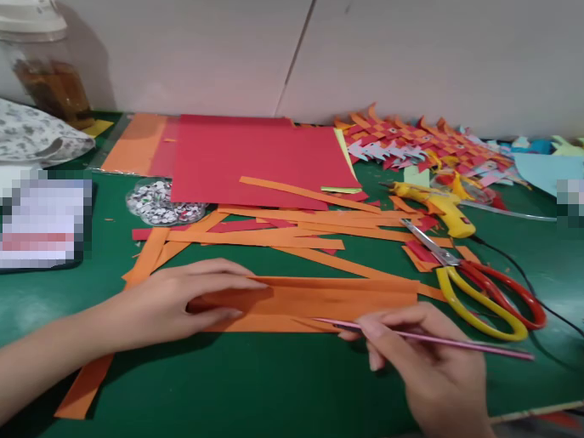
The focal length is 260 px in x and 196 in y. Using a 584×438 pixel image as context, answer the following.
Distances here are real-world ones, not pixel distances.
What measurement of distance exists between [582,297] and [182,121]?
66.3 centimetres

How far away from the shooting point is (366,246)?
351 millimetres

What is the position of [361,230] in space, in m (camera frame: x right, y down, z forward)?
(0.086, 0.020, 0.367)

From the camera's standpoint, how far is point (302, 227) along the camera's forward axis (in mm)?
343

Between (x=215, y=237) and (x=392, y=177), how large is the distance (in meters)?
0.349

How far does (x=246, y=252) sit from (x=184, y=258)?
0.068 m

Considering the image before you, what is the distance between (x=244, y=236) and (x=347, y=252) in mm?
127

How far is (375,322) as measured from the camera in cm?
19.7

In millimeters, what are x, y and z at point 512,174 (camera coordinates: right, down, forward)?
(414, -112, 602)

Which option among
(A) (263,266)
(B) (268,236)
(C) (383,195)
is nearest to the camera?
(A) (263,266)

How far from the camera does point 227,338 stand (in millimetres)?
219

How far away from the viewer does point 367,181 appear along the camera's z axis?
469 mm

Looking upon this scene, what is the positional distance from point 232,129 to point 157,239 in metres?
0.321

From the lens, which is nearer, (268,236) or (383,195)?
(268,236)

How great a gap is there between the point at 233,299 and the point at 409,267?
21.8cm

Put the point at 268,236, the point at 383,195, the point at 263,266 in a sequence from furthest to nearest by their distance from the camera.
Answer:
the point at 383,195, the point at 268,236, the point at 263,266

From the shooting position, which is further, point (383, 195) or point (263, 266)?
point (383, 195)

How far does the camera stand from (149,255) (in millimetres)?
252

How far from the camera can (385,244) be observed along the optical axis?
1.192 ft

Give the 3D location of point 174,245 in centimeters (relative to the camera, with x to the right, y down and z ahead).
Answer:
(-12.8, 3.9, 26.9)

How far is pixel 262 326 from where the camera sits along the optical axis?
23.5 centimetres

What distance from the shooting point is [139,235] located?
26.5 cm
